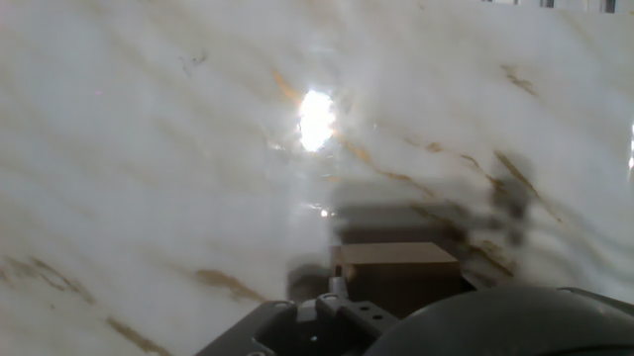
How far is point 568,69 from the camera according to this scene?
326 millimetres

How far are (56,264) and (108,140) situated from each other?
0.326ft

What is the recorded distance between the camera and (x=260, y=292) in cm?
33.2

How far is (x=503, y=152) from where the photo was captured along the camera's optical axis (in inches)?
12.93

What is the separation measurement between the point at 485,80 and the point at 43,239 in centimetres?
34.5

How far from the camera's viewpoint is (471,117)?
0.33 meters

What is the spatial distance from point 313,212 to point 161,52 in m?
0.16

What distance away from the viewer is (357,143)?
328mm

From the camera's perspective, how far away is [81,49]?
32.7 cm

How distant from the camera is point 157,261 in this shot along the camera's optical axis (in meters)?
0.33

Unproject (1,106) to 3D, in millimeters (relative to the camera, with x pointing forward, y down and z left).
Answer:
(329, -54, 236)

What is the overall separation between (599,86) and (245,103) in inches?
10.17

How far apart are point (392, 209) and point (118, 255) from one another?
0.673 feet

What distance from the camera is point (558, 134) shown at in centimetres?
32.8

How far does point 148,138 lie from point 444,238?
23.0 centimetres

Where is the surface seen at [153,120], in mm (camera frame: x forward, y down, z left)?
(329, -44, 125)

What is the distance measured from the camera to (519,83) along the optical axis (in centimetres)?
32.7

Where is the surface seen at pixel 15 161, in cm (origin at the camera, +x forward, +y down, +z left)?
(33.0, -1.3, 22.6)
